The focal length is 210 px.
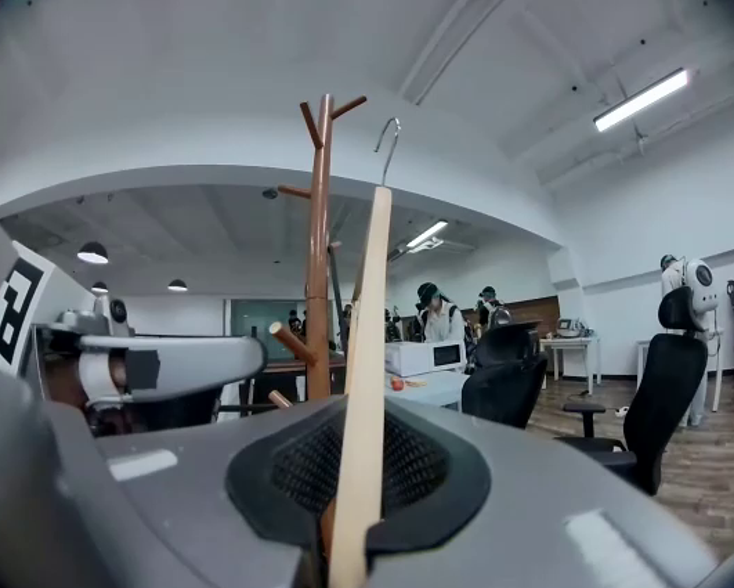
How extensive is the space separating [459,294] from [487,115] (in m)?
3.90

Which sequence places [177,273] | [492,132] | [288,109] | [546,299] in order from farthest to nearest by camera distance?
1. [177,273]
2. [546,299]
3. [492,132]
4. [288,109]

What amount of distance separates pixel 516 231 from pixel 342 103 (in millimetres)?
2235

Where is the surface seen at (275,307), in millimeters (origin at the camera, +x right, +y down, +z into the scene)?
(-3024, 459, 6540)

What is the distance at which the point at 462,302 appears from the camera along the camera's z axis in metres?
4.85

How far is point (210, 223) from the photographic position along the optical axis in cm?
397.8

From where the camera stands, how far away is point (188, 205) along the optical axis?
3.19 metres

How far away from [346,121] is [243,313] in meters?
6.47

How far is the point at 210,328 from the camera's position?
5588 mm

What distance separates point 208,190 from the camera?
2949mm

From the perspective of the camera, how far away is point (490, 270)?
404.8 cm

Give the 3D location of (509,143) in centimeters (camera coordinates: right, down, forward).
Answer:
(190.8, -201.8, 209.2)

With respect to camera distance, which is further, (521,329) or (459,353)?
(459,353)

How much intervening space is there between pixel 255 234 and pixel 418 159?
468.0 cm

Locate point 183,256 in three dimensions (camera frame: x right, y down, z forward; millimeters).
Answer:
(-5719, -1163, 5162)

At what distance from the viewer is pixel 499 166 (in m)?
2.03

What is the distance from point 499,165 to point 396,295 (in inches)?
231.12

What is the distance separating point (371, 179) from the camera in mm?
1343

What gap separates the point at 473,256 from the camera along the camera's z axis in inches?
175.09

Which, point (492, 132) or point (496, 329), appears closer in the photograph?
point (496, 329)

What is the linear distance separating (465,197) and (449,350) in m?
1.38

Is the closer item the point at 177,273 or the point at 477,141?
the point at 477,141

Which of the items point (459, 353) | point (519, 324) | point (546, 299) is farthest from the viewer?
point (546, 299)
